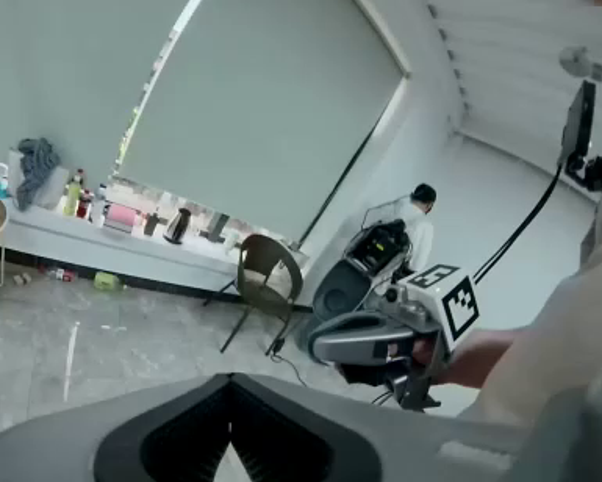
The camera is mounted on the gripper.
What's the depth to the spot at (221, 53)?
About 45.1 inches from the camera.
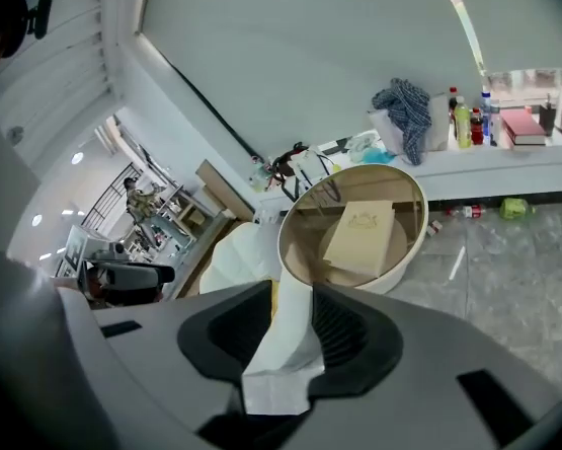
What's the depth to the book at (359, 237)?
About 15.9 inches from the camera.
